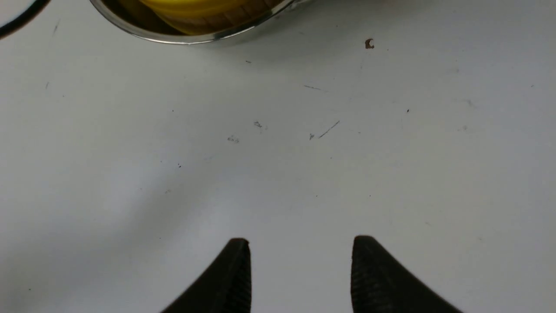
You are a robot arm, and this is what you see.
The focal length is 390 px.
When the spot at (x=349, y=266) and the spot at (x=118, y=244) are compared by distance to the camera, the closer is the spot at (x=349, y=266).
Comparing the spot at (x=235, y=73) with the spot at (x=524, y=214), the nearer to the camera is the spot at (x=524, y=214).
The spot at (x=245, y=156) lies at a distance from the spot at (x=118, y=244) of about 15.9 centimetres.
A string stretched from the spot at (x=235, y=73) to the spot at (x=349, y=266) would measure 21.7 centimetres.
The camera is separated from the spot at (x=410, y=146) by 34.4 centimetres.
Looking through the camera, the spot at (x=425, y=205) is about 33.2 centimetres away.
